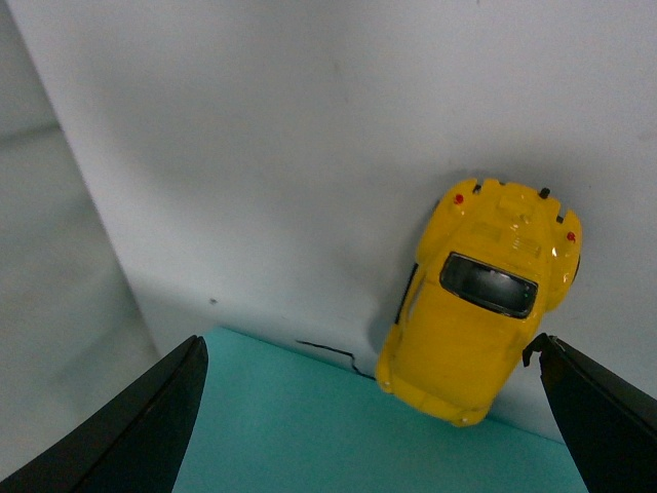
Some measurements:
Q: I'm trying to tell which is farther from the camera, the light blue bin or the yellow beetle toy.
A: I'd go with the light blue bin.
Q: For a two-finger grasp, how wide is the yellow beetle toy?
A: 4 centimetres
